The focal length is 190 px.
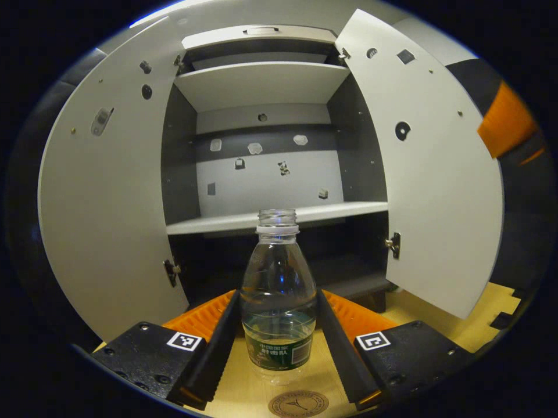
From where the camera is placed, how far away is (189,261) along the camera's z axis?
394 mm

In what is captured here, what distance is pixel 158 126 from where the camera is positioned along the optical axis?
281mm

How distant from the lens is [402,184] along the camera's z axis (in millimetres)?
299

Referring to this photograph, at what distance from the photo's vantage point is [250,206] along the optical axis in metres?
0.604

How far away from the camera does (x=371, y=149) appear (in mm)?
402

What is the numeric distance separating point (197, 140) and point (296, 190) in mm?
396

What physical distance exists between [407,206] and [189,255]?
493 mm

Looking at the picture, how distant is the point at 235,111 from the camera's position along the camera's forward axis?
572mm

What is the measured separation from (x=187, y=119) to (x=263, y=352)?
25.25 inches

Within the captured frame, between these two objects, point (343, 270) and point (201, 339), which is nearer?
point (201, 339)

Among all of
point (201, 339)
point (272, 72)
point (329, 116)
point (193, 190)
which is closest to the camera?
point (201, 339)

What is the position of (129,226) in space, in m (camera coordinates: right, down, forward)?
(-0.209, 0.026, 0.197)

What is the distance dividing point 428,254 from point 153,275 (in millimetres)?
463

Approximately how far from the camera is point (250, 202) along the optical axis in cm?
60.2

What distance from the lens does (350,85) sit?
396mm

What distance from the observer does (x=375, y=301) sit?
0.385 m

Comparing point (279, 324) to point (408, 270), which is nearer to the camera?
point (279, 324)

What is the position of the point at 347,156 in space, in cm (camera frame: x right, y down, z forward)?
(22.1, -19.3, 54.7)

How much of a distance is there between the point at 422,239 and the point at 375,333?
286 millimetres

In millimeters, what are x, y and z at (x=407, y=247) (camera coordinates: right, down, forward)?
(252, 84, 296)

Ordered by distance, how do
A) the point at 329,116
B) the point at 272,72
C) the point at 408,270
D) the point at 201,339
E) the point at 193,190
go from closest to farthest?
1. the point at 201,339
2. the point at 408,270
3. the point at 272,72
4. the point at 193,190
5. the point at 329,116

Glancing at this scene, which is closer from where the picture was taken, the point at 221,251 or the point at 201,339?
the point at 201,339

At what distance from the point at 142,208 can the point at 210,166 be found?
0.376 metres
